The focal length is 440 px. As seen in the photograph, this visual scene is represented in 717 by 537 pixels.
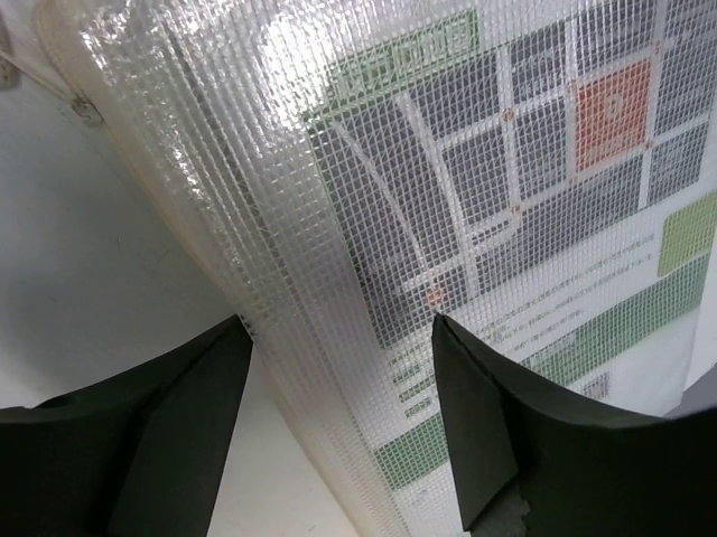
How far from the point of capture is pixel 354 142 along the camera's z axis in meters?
0.13

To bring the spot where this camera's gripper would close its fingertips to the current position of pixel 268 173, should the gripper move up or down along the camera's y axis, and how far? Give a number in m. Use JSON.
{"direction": "up", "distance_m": 0.045}

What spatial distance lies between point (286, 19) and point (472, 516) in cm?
12.6

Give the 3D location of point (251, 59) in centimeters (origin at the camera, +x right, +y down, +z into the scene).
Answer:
(-2.7, -5.5, 11.0)

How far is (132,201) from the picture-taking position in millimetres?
117

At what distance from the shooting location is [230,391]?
0.12 metres

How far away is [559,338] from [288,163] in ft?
0.54

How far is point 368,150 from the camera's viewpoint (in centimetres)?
13.4

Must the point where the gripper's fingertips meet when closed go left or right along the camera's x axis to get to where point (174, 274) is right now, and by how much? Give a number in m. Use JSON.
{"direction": "left", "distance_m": 0.048}

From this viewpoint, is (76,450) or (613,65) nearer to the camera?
(76,450)

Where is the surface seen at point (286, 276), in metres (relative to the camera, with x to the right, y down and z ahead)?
(-0.024, 0.001, 0.143)

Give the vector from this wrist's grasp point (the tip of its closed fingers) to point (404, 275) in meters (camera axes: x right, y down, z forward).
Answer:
(0.023, -0.016, 0.012)

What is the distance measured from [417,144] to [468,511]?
0.10 meters

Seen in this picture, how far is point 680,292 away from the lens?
248mm

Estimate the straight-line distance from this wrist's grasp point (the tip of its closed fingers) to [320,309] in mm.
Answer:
10

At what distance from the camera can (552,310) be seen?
8.14 inches

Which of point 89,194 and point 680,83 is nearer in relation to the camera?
point 89,194

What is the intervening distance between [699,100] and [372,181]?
15.2 cm

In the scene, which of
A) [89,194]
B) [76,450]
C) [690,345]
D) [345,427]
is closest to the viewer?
[76,450]

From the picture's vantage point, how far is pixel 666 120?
0.593 ft

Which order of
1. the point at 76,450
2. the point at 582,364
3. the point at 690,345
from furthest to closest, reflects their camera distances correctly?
the point at 690,345
the point at 582,364
the point at 76,450

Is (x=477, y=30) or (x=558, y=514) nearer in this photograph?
(x=558, y=514)

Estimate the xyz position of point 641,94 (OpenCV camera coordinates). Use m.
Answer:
(0.110, -0.070, 0.168)

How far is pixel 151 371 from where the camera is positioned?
92 millimetres

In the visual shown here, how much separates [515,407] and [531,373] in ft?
0.08

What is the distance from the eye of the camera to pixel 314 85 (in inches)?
4.68

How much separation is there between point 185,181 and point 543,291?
0.16m
